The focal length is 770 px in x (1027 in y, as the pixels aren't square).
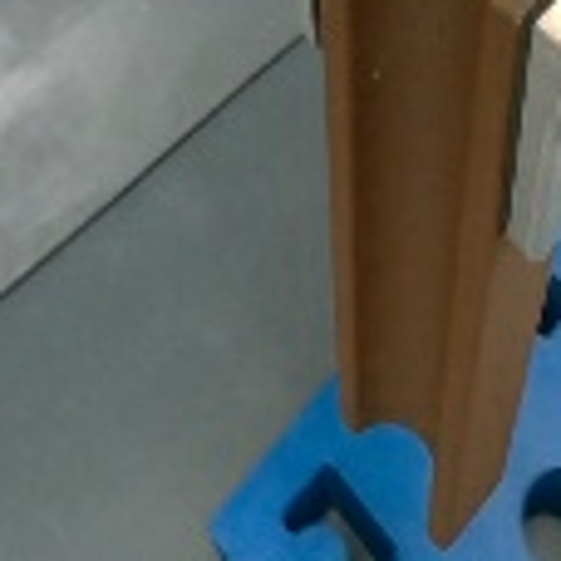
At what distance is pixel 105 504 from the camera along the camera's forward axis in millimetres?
439

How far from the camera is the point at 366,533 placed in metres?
0.390

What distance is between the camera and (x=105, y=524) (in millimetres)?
435

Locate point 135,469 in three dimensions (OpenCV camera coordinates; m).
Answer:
(-0.078, 0.078, 0.445)

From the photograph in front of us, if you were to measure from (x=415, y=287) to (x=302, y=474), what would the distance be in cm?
20.2

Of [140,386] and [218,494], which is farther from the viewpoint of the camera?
[140,386]

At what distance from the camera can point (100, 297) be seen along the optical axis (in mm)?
495

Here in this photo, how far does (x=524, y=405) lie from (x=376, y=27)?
269mm

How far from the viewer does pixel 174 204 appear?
20.41 inches

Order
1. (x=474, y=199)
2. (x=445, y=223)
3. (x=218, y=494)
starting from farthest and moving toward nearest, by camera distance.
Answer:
(x=218, y=494), (x=445, y=223), (x=474, y=199)

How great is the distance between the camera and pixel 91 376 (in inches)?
18.63

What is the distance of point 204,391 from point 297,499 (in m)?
0.101

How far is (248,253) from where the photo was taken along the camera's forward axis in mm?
496

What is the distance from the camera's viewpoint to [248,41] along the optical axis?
55.1 cm

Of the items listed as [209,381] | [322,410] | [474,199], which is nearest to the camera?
[474,199]

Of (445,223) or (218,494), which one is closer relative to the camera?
(445,223)

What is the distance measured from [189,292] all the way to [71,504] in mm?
113

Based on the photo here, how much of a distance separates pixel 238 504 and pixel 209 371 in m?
0.100

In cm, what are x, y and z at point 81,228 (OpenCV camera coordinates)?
(-12.5, -2.5, 51.7)

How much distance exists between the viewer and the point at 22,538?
438mm

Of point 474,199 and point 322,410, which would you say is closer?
point 474,199

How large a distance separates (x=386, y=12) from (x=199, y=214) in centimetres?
37.9

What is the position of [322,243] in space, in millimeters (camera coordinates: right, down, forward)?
(28, -18, 492)
